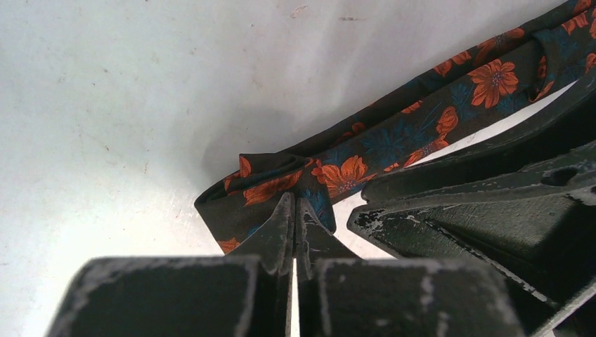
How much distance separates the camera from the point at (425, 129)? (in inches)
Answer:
7.8 inches
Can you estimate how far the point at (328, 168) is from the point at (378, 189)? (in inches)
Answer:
1.3 inches
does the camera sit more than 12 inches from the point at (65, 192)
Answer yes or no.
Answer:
No
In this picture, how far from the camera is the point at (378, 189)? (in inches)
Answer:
6.5 inches
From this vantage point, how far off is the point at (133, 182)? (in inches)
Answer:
6.1 inches
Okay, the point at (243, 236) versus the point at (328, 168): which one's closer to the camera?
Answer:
The point at (243, 236)
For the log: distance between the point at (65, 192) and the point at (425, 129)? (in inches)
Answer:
8.1 inches
